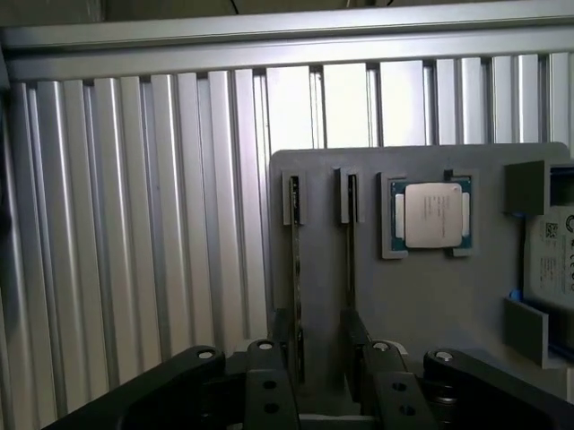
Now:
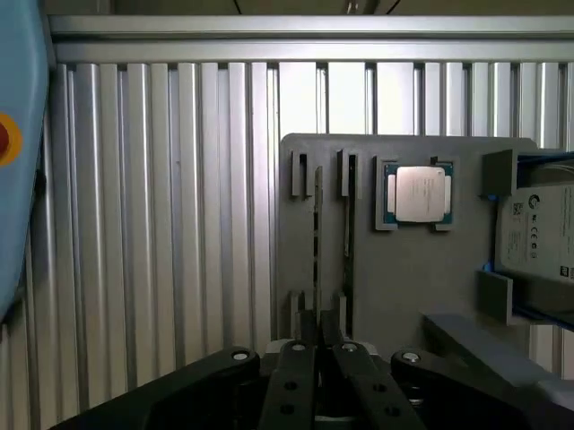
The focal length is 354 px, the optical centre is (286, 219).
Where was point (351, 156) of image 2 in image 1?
[350, 176]
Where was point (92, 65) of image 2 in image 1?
[55, 83]
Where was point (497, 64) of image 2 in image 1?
[522, 57]
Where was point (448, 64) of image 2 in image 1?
[464, 60]
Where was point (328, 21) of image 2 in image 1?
[321, 16]
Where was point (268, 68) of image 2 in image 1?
[254, 75]
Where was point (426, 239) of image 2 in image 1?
[442, 266]
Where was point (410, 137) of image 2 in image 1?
[420, 148]
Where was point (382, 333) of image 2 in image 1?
hidden
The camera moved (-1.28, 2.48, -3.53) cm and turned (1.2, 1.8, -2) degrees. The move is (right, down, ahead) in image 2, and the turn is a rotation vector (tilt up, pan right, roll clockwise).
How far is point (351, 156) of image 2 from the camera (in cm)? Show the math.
Same point in image 1: (350, 176)
Lens distortion: small
Without the rotation = (350, 176) rotated by (-1.2, -1.8, 2) degrees = (340, 186)
Disparity in y = 186 − 156 = 30 px
Pixels from centre = 186 − 219 = -33 px
Depth = (focal length × move down − pixels from centre × move ahead) ÷ disparity = (354 × 2.48 − (-33) × (-3.53)) ÷ 30 = (877.92 − 116.49) ÷ 30 = 761.43 ÷ 30 = 25.4 cm
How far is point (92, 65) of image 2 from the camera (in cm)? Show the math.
Same point in image 1: (55, 83)
Lens distortion: small
Without the rotation = (55, 83) rotated by (-1.2, -1.8, 2) degrees = (46, 80)
Disparity in x = 46 − 92 = -46 px
Pixels from centre = 46 − 286 = -240 px
Depth = (focal length × move right − pixels from centre × move ahead) ÷ disparity = (354 × (-1.28) − (-240) × (-3.53)) ÷ (-46) = (-453.12 − 847.2) ÷ (-46) = -1300.32 ÷ (-46) = 28.3 cm
